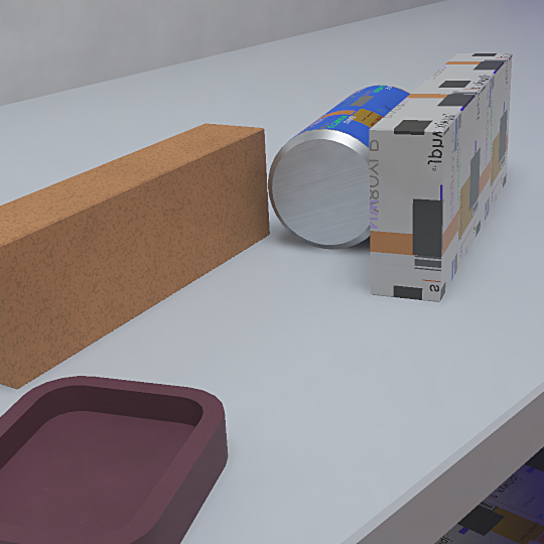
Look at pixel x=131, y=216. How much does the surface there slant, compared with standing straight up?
0°
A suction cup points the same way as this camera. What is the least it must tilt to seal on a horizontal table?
68°
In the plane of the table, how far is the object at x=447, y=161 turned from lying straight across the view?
69°
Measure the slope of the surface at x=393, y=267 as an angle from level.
90°
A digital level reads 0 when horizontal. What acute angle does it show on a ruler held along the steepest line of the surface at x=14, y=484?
0°
